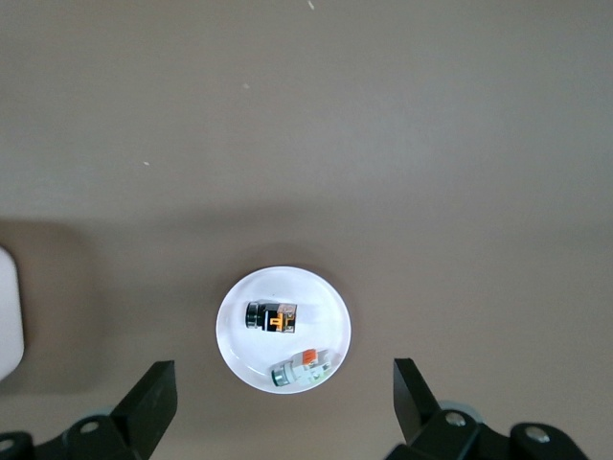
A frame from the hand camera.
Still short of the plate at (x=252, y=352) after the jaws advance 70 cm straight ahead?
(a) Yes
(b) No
b
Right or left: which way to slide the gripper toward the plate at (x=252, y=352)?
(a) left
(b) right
a
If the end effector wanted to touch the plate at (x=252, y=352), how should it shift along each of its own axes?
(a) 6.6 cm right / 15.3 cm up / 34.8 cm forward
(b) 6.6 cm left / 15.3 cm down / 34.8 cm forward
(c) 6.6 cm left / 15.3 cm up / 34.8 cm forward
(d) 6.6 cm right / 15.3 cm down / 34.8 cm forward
b
